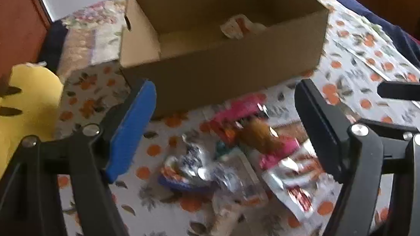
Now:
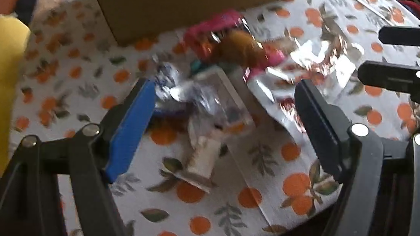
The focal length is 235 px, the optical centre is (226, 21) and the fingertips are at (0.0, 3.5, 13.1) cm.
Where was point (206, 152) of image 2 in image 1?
[226, 220]
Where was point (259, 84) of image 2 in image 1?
[272, 175]
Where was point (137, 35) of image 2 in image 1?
[167, 113]
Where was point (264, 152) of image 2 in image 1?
[274, 221]
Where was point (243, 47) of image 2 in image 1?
[261, 138]
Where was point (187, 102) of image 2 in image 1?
[212, 181]
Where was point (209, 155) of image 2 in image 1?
[228, 223]
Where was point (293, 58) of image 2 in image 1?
[305, 147]
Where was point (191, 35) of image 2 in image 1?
[216, 121]
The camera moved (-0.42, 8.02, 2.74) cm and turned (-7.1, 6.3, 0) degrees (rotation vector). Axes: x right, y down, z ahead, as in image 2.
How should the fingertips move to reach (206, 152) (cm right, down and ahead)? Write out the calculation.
In image 1: (226, 220)
Lens distortion: too large to triangulate
Depth ~ 19.0 cm
Right of the camera ~ -1.8 cm
Down from the camera ~ 12.0 cm
From the fingertips = (right, down, depth) - fingertips = (-1.8, 12.0, 19.0) - (0.0, 3.5, 13.1) = (-1.8, 8.5, 5.9) cm
If I closed now, would that point be between the fingertips? no
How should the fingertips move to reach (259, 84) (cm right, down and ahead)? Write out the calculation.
In image 1: (272, 175)
Lens distortion: too large to triangulate
Depth ~ 20.2 cm
Right of the camera ~ 2.9 cm
Down from the camera ~ 5.6 cm
From the fingertips = (right, down, depth) - fingertips = (2.9, 5.6, 20.2) - (0.0, 3.5, 13.1) = (2.9, 2.1, 7.1) cm
If I closed now, would that point be between the fingertips? no
